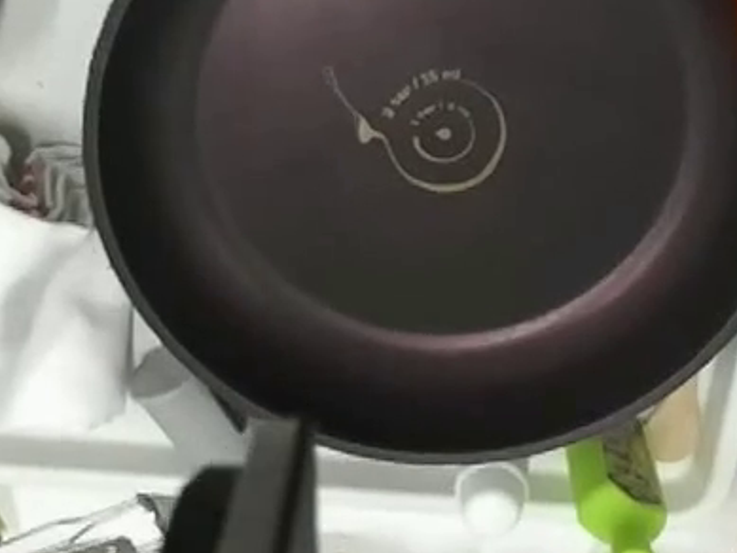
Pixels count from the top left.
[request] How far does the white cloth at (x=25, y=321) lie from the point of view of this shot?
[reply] 68.1 cm
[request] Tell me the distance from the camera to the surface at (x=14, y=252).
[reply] 68.0 cm
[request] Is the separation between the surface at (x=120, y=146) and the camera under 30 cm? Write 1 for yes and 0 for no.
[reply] 0
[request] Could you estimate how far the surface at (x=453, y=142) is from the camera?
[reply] 65.0 cm
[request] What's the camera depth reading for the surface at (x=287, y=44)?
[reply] 63.3 cm
